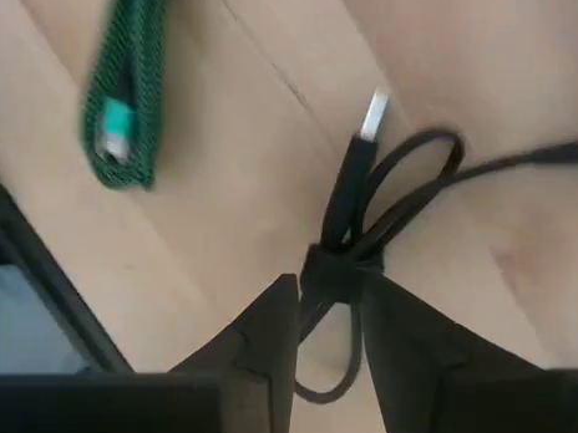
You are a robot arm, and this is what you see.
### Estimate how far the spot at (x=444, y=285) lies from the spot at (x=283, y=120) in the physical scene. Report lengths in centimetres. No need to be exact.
It's about 8 centimetres.

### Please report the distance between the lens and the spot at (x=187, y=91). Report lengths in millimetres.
Somewhere near 138 millimetres.

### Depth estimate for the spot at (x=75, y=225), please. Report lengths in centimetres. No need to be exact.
Approximately 17 centimetres.

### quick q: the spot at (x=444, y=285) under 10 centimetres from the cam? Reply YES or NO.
NO

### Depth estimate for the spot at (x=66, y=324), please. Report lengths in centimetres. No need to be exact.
Maybe 18 centimetres.

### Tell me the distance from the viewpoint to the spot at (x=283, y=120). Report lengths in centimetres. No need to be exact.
13 centimetres or so.

